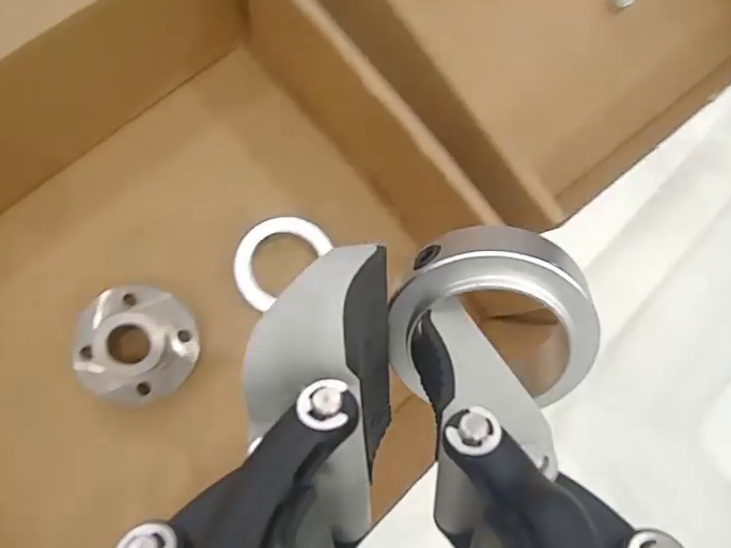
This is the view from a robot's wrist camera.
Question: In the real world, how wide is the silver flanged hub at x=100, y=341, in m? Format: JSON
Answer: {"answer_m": 0.056}

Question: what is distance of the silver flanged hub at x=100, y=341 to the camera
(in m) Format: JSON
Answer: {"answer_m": 0.219}

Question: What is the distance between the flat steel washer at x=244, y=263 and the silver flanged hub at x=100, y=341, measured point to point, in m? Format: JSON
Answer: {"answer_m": 0.071}

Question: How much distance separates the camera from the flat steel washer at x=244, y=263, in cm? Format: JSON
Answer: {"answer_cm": 24.8}

